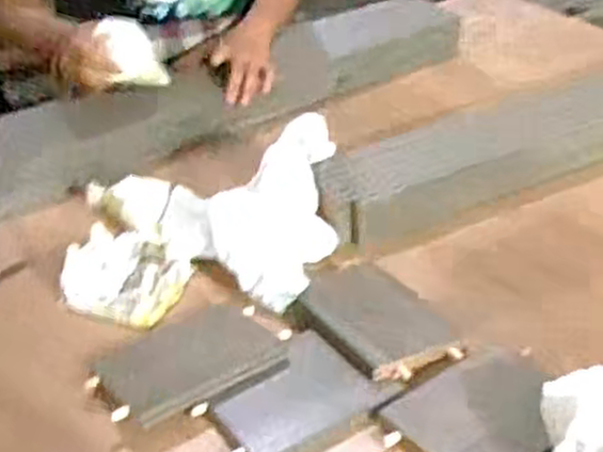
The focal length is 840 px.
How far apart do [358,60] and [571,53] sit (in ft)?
1.323

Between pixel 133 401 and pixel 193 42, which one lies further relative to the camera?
pixel 193 42

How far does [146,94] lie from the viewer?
119.9 centimetres

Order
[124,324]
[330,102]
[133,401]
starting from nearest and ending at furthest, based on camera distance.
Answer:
[133,401] → [124,324] → [330,102]

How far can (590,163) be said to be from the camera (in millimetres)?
1059

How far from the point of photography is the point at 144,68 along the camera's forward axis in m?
1.176

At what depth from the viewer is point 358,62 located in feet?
4.480

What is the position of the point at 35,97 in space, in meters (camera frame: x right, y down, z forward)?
(-0.355, -0.172, 1.118)

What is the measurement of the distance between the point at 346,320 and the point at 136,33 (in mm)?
503

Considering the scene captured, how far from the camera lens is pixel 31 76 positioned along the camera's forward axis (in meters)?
1.128

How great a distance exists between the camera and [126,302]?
0.887 metres

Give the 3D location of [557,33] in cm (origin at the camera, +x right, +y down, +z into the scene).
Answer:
(46.0, -34.6, 152.1)

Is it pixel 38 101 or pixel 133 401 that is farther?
pixel 38 101

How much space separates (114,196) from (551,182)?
1.783 ft

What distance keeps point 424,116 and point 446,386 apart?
0.637 metres

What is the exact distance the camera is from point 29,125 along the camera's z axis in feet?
3.663

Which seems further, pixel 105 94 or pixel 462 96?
pixel 462 96

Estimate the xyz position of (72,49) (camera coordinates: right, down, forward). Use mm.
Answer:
(-315, -242, 1148)

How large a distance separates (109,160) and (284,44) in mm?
323

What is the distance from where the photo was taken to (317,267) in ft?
3.066

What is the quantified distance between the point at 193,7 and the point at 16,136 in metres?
0.343

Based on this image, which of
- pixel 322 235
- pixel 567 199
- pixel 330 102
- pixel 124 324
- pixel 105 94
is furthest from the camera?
pixel 330 102

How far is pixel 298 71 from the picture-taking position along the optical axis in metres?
1.299
